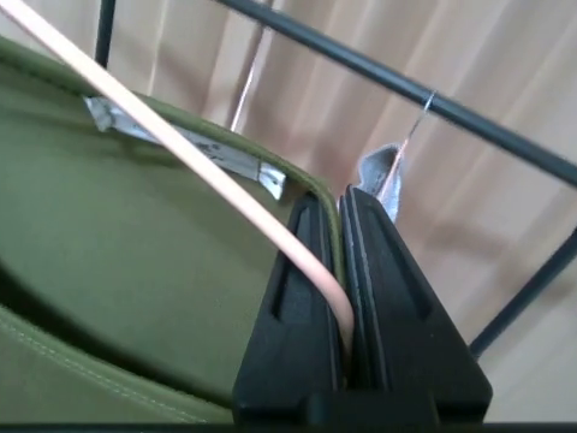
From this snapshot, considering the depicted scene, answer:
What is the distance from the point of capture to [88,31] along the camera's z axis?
0.846 m

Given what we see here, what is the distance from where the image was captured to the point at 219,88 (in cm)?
76.8

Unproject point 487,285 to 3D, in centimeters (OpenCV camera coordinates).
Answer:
(40.6, 14.1, 77.1)

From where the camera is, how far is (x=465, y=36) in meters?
0.565

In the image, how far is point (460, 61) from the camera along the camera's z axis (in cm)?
58.8

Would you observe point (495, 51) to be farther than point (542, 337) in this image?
No

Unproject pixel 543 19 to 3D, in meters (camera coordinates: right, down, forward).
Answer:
(0.356, -0.274, 0.521)

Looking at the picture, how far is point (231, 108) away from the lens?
78.4cm

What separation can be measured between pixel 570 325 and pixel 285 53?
768 millimetres

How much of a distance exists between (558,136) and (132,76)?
0.807 metres

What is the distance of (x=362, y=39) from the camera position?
2.039 feet

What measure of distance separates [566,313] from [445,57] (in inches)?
22.05

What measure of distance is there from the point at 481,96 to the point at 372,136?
0.625 feet

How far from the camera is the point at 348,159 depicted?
747 millimetres

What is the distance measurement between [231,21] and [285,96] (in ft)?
0.522

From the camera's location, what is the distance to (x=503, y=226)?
0.699 meters

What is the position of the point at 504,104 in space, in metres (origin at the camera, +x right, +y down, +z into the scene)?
(0.342, -0.178, 0.597)

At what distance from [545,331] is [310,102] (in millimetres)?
669

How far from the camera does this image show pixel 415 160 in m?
0.701
